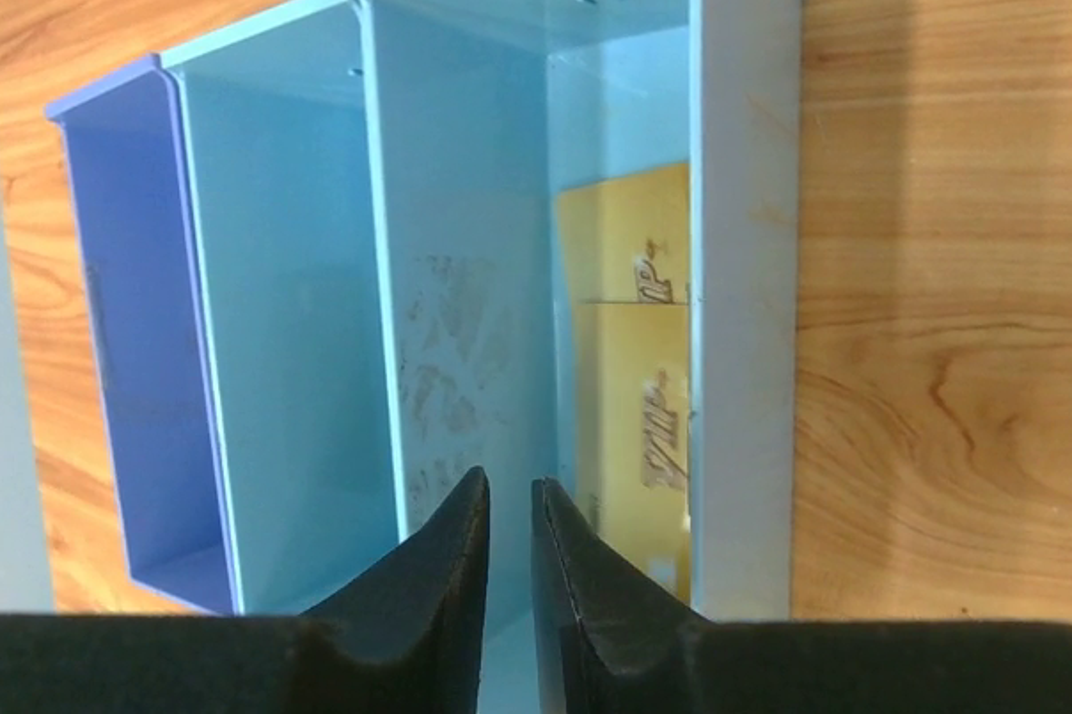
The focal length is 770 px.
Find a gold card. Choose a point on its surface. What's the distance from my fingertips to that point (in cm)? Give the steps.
Where the fingertips would meet: at (510, 494), depth ≈ 14.9 cm
Gold card: at (623, 217), depth ≈ 20.9 cm
Ahead = object depth - fingertip depth = 20.9 - 14.9 = 6.0 cm
Right of the fingertips ≈ 3.0 cm
Down from the fingertips ≈ -6.8 cm
Straight-line distance = sqrt(ahead^2 + right^2 + down^2) = sqrt(6.0^2 + 3.0^2 + (-6.8)^2) = 9.6 cm
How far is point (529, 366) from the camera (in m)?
0.22
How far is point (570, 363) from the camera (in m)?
0.23
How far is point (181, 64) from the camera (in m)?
0.20
